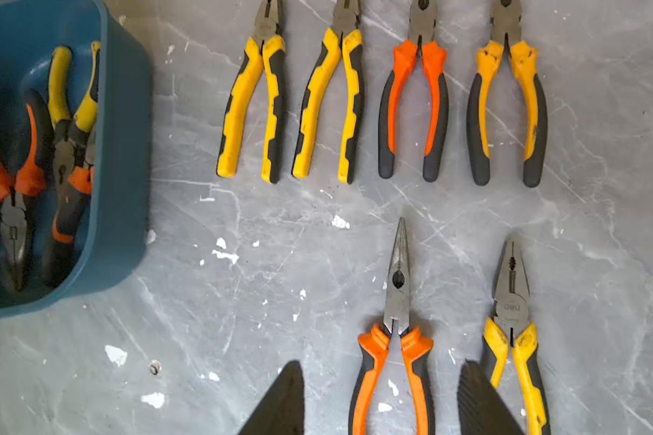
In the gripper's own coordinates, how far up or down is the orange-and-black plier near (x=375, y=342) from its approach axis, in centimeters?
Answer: Down by 12.3 centimeters
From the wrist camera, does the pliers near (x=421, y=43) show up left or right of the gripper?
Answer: Right
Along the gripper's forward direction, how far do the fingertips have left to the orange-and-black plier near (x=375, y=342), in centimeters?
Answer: About 11.6 centimeters
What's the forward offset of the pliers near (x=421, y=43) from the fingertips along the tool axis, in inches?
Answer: About 10.4 inches
